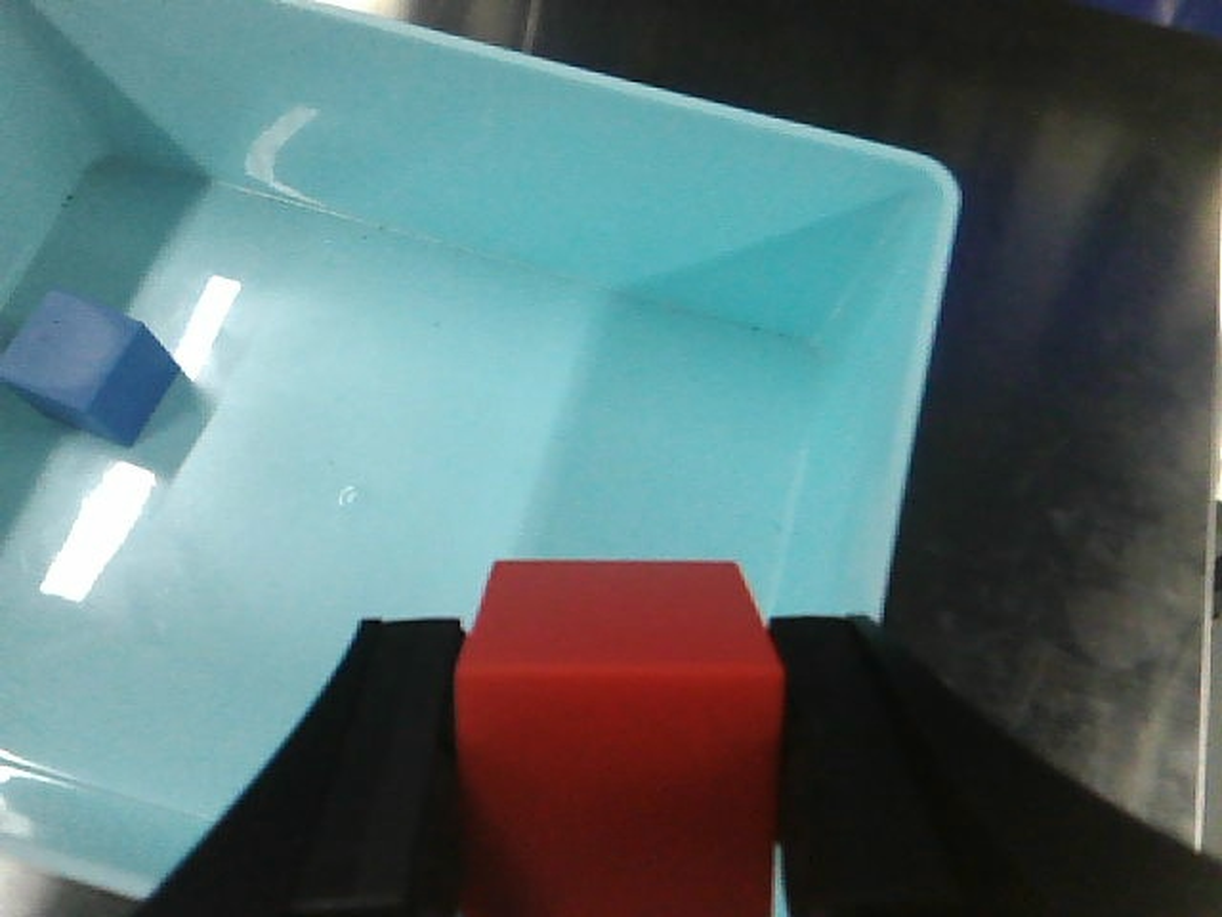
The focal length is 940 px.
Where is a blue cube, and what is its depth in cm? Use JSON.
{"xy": [86, 362], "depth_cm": 30.2}
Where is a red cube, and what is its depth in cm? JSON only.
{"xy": [615, 738], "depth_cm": 9.6}
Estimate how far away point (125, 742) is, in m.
0.293
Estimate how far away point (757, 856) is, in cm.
10.2
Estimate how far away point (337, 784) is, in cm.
8.4
